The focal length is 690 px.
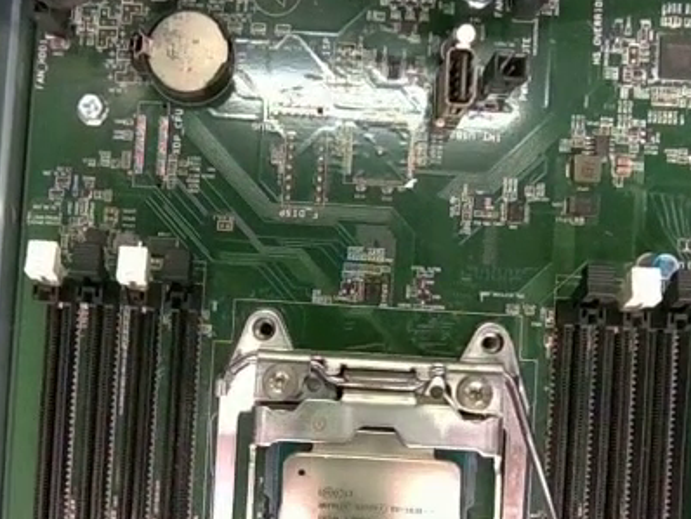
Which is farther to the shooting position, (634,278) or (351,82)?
(351,82)

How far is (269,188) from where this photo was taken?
172 millimetres

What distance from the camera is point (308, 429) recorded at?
6.27 inches

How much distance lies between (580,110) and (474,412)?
8.0 centimetres

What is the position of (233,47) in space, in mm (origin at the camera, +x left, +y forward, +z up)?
(28, 176, 53)

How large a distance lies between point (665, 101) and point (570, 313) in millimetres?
60

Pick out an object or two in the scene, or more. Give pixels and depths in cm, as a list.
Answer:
- cpu cover (363,429): 16.0 cm
- coin battery (184,52): 16.9 cm

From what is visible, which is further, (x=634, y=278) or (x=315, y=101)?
(x=315, y=101)

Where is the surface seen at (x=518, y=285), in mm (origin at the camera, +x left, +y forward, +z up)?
(-43, 172, -7)

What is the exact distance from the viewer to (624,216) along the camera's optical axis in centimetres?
17.5

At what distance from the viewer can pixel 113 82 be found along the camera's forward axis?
0.569 feet

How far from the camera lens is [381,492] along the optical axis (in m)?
0.157

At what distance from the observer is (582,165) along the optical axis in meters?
0.174

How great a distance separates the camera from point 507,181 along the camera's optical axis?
0.574 feet

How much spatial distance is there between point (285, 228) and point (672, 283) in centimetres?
9.1

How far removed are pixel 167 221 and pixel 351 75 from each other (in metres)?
0.059

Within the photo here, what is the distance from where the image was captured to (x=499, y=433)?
162 mm
